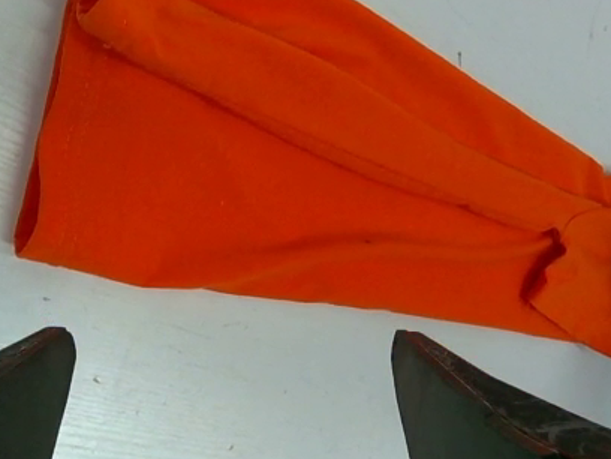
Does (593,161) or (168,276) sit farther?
(593,161)

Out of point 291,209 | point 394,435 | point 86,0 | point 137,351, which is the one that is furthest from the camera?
point 394,435

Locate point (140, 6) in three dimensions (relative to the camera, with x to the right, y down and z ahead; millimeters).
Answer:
(-67, -89, 238)

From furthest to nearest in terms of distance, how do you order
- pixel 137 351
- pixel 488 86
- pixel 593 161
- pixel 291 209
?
pixel 593 161, pixel 488 86, pixel 291 209, pixel 137 351

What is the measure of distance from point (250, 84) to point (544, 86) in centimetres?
29.7

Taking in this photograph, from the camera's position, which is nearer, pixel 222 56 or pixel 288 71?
pixel 222 56

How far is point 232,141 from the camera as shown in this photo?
11.64 inches

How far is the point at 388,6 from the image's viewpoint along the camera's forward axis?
0.37m

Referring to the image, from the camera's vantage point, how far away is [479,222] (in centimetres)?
42.9

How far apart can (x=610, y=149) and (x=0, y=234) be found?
0.53m

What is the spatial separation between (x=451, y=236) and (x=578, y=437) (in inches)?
13.35

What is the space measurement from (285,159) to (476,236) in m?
0.18

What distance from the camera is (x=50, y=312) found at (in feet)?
0.82

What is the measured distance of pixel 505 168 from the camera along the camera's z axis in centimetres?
42.2

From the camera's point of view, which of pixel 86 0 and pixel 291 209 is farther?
pixel 291 209

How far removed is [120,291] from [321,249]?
118 mm

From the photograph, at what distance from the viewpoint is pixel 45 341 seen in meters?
0.13

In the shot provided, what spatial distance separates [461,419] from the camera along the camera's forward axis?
3.91 inches

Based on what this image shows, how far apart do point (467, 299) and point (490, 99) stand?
0.463ft

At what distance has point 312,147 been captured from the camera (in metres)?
0.32

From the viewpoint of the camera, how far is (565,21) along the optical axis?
1.622ft

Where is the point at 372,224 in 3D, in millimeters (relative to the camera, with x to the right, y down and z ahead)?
(40, -3, 362)

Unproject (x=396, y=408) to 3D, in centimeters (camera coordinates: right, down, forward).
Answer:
(6.3, 12.6, 41.1)
